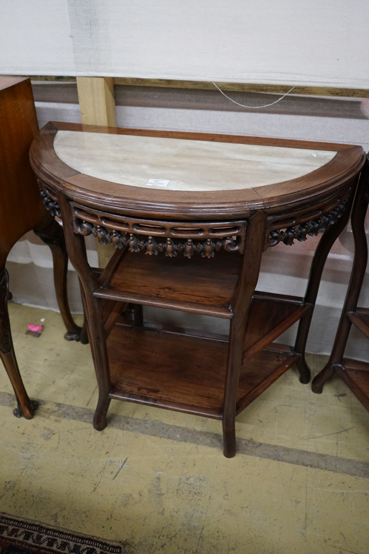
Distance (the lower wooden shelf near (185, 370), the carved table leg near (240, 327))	1.4 feet.
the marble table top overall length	2.4 feet.
